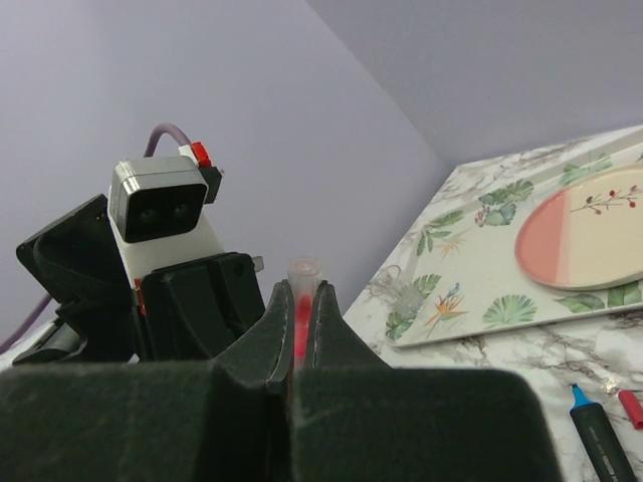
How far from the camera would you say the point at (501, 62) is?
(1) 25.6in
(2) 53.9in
1
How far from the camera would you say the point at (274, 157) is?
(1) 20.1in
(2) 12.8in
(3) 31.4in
3
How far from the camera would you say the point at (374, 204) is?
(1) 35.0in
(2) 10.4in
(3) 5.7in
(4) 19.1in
1
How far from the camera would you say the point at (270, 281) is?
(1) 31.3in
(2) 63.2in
1
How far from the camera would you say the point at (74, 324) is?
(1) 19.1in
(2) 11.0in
2
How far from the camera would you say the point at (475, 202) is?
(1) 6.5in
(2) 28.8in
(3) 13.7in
2
